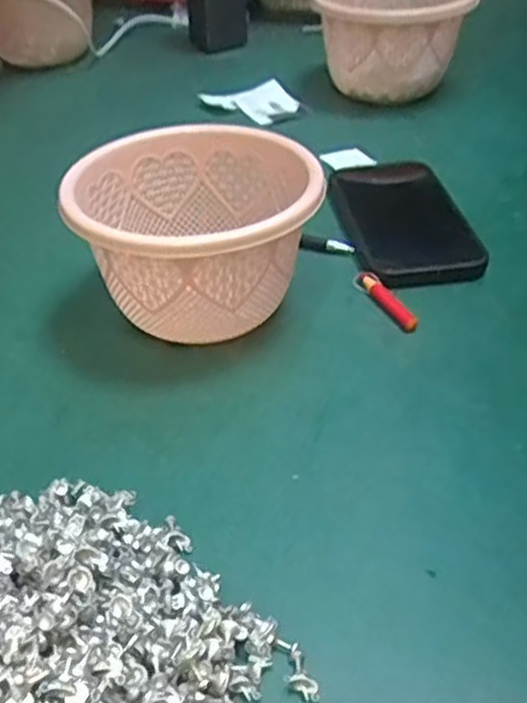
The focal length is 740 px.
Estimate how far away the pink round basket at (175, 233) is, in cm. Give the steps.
Endpoints: (57, 196), (325, 196)
Physical size ≈ 16.3 cm
Apparent size = 325 − 57 = 268 px
Depth = focal length × physical size ÷ apparent size = 740 × 16.3 ÷ 268 = 45.0 cm
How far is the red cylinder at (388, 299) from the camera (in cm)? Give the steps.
Endpoints: (360, 274), (415, 330)
Physical size ≈ 5.0 cm
Apparent size = √((415 − 360)² + (330 − 274)²) = 78 px
Depth = focal length × physical size ÷ apparent size = 740 × 5.0 ÷ 78 = 47.4 cm
